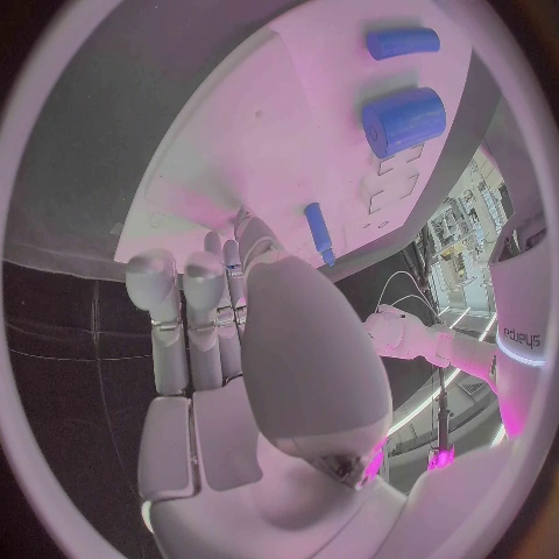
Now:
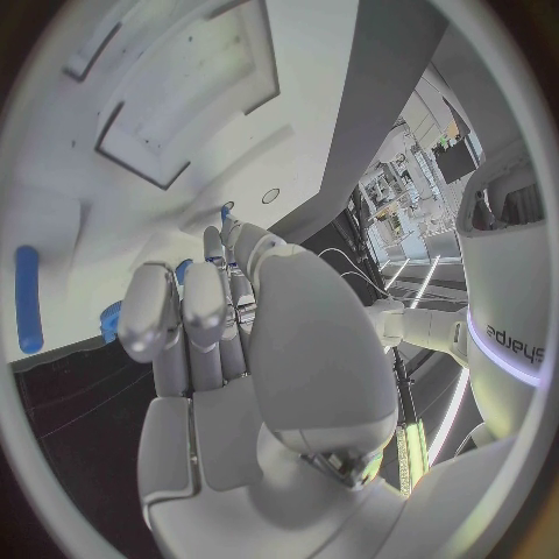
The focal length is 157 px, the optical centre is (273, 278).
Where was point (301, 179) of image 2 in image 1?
[397, 217]
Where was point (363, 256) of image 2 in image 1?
[426, 287]
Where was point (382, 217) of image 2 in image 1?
[447, 256]
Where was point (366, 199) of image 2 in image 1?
[432, 235]
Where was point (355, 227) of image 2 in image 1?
[420, 260]
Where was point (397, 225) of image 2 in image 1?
[461, 267]
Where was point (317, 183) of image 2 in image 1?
[403, 220]
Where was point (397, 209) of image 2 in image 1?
[463, 249]
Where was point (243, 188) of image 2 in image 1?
[376, 218]
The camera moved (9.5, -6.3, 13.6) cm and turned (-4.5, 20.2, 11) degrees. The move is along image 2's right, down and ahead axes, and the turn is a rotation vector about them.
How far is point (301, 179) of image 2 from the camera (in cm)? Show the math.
Same point in image 1: (397, 217)
Lens distortion: too large to triangulate
Estimated depth ≈ 18.2 cm
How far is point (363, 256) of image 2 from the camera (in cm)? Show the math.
Same point in image 1: (426, 287)
Lens distortion: too large to triangulate
Estimated depth ≈ 65.4 cm
